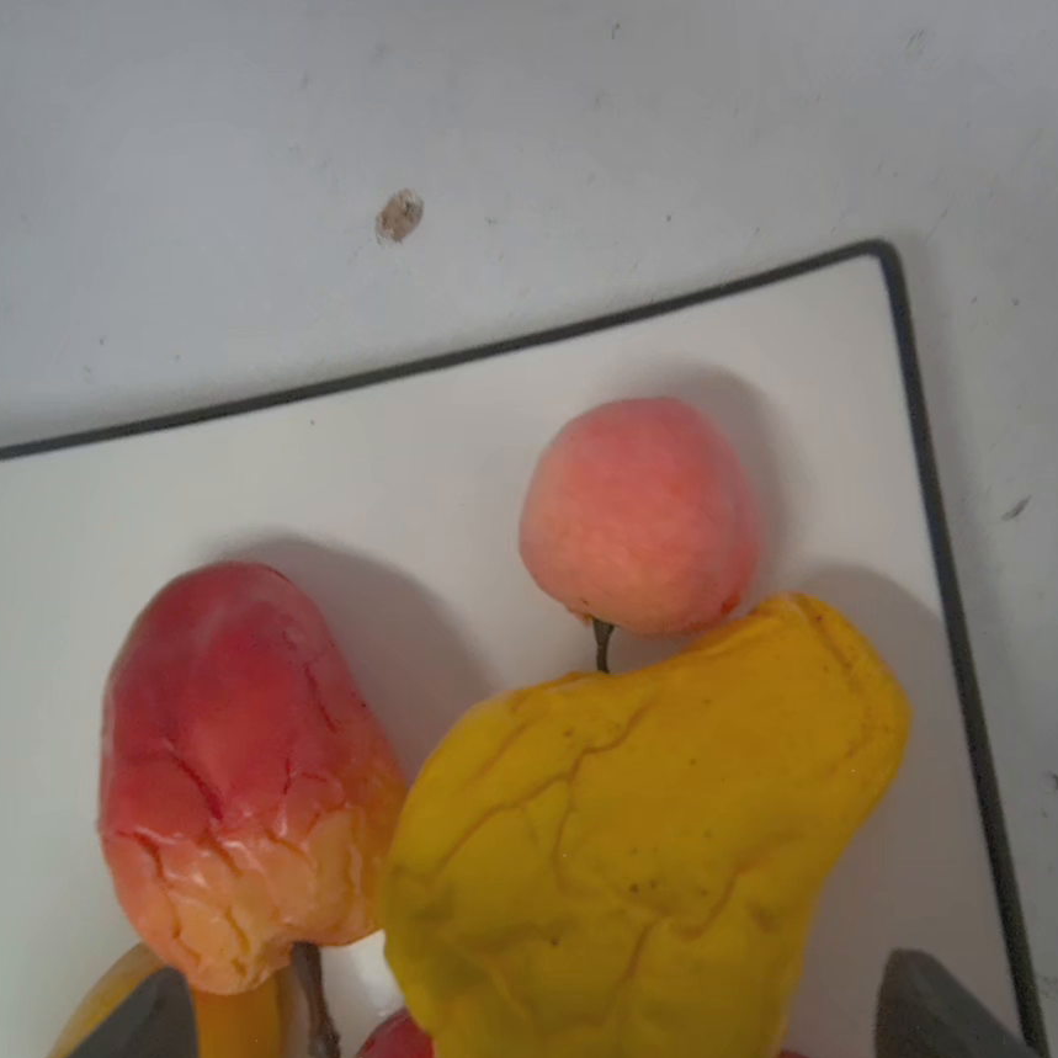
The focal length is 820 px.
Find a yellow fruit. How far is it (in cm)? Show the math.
Position in the image: (634, 817)
Edge pixels: (417, 782), (804, 944)
Size in the image = √((804 − 417)² + (944 − 782)²) = 420 px
Physical size ≈ 5.7 cm
Distance from the camera = focal length × physical size / size in the image = 820 × 5.7 / 420 = 11.1 cm
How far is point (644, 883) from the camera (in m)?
0.111
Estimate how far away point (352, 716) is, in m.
0.139
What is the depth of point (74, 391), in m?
0.202
